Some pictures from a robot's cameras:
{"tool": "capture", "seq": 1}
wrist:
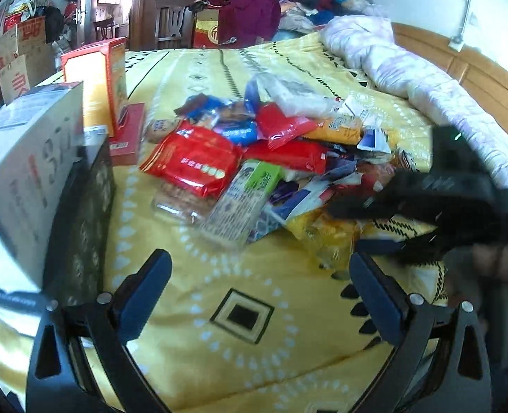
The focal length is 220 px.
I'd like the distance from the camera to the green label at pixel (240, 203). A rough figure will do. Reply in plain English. The depth of the green label at pixel (240, 203) is 19cm.
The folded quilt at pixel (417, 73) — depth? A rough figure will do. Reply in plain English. Relative to the camera, the folded quilt at pixel (417, 73) sits at a depth of 51cm.
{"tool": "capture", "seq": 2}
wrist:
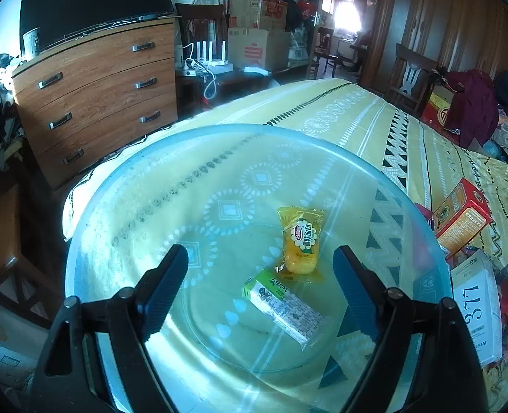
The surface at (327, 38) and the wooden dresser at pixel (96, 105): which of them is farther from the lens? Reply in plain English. In this photo, of the surface at (327, 38) and the wooden dresser at pixel (96, 105), the more distant one is the surface at (327, 38).
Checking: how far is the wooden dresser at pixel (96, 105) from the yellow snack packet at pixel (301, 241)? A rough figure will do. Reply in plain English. The distance from the wooden dresser at pixel (96, 105) to the yellow snack packet at pixel (301, 241) is 92cm.
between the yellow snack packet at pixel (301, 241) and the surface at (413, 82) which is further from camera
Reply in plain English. In this photo, of the yellow snack packet at pixel (301, 241) and the surface at (413, 82), the more distant one is the surface at (413, 82).
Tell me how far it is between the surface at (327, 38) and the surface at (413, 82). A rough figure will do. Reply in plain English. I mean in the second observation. A string stretched from the surface at (327, 38) to the surface at (413, 82) would measure 265cm.
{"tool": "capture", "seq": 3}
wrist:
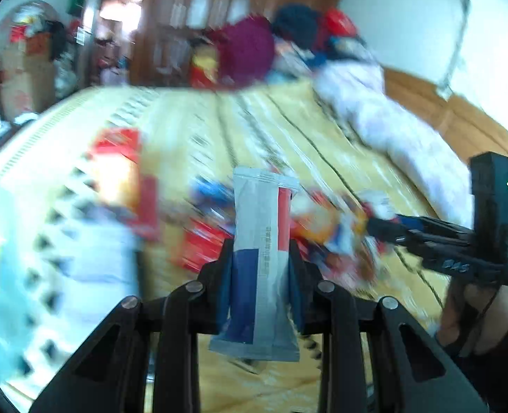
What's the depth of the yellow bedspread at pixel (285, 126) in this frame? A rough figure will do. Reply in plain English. The range from the camera to the yellow bedspread at pixel (285, 126) is 88cm.
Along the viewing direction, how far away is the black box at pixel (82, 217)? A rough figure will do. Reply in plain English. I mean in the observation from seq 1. The black box at pixel (82, 217) is at a depth of 12cm.
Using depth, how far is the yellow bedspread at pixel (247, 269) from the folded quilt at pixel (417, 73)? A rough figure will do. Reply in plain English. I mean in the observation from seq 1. The real-world distance between the yellow bedspread at pixel (247, 269) and the folded quilt at pixel (417, 73) is approximately 90cm.
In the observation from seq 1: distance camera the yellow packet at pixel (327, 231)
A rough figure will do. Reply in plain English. The yellow packet at pixel (327, 231) has a depth from the camera of 17cm.
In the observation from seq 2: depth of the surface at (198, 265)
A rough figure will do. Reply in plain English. The distance between the lens and the surface at (198, 265) is 25cm.
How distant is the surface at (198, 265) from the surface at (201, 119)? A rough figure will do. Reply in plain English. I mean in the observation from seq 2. The distance from the surface at (201, 119) to the surface at (198, 265) is 37cm.
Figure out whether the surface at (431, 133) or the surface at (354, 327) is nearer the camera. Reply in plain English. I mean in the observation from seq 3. Of the surface at (354, 327) and the surface at (431, 133), the lower depth value goes to the surface at (354, 327).
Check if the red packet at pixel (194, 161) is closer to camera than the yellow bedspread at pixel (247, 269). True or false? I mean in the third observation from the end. false
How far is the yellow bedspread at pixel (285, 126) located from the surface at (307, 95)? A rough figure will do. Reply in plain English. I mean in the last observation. Going straight from the yellow bedspread at pixel (285, 126) to the surface at (307, 95) covers 51cm.
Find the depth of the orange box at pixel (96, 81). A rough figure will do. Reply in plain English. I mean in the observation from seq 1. The z-distance from the camera to the orange box at pixel (96, 81) is 18cm.
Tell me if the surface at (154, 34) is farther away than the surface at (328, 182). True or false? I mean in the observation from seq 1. true
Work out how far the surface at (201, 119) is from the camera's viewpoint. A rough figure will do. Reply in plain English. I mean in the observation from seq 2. The surface at (201, 119) appears at a camera distance of 48cm.
